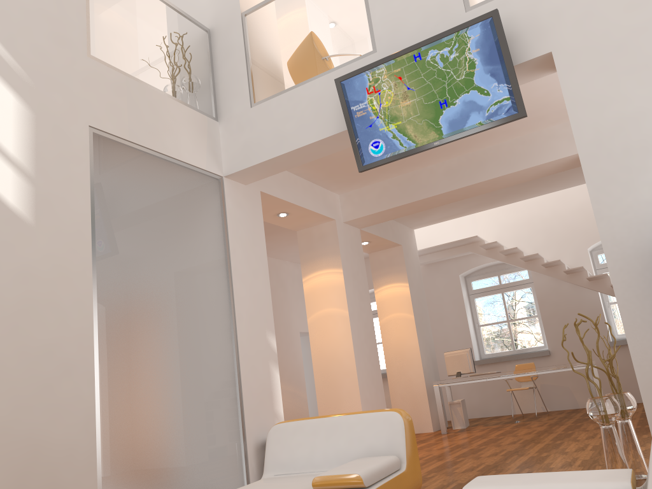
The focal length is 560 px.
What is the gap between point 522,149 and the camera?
21.7ft

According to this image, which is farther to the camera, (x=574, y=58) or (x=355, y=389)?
(x=355, y=389)

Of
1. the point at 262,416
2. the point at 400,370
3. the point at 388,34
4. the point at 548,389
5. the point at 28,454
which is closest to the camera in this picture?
the point at 28,454

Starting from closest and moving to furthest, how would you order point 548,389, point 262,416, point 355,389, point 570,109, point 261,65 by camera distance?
1. point 570,109
2. point 262,416
3. point 261,65
4. point 355,389
5. point 548,389

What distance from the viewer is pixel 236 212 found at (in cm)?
567

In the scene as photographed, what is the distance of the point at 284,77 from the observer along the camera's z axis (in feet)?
17.9

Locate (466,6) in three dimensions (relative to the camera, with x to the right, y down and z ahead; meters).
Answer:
(1.14, -1.92, 4.57)

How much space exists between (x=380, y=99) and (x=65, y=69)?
2439 millimetres

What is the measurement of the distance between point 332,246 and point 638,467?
4518mm

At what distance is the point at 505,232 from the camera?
10.5m

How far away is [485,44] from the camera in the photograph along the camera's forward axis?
4.19m

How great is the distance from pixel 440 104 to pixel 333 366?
156 inches

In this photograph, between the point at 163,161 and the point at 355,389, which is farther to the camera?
the point at 355,389

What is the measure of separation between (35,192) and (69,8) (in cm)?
164

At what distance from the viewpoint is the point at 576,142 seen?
396 centimetres

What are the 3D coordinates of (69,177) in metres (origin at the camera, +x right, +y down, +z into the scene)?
(-1.84, -0.48, 4.05)

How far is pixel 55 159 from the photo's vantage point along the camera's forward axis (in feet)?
13.1

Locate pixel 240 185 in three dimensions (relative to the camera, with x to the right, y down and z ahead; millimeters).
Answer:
(-886, -609, 5840)

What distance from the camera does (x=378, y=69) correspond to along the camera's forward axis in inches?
181

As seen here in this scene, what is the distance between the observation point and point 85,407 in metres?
3.73

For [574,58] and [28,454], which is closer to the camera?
[28,454]

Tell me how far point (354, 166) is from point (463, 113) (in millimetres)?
2649

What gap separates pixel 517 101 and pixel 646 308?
1668 mm
